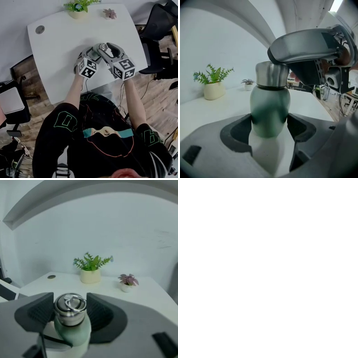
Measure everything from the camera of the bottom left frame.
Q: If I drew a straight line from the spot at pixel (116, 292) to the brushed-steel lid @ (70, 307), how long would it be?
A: 29 cm
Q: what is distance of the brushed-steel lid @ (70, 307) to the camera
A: 10 cm
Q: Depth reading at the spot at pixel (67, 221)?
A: 40 cm
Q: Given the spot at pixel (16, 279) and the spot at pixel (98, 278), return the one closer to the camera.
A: the spot at pixel (98, 278)
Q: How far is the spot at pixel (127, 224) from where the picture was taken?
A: 37 cm
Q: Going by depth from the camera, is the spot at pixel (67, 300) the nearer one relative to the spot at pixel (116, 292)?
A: yes
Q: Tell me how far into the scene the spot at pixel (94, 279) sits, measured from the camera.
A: 41 cm
